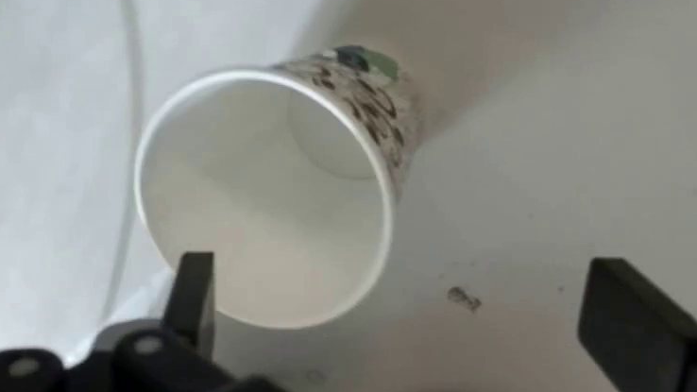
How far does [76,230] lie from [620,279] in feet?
1.087

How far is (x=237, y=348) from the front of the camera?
15.58 inches

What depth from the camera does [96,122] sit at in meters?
0.367

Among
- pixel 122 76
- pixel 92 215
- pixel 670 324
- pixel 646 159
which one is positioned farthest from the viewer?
pixel 92 215

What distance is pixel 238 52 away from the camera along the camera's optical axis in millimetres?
327

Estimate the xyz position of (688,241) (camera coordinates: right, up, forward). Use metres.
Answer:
(0.137, -0.019, 0.301)

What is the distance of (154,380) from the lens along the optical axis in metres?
0.102

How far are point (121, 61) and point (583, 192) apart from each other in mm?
229

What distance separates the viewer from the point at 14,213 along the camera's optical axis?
1.348 ft

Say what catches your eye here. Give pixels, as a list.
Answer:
- coffee cup (263, 187)

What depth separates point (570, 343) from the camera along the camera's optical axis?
0.332 metres

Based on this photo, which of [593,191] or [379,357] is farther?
[379,357]

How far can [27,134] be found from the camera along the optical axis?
38.4 centimetres

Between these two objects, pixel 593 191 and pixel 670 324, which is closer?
pixel 670 324

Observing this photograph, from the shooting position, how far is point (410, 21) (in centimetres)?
29.9

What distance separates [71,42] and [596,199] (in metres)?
0.266

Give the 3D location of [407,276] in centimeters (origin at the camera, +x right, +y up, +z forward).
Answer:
(2.8, -4.0, 34.5)

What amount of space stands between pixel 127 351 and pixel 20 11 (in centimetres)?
30.9
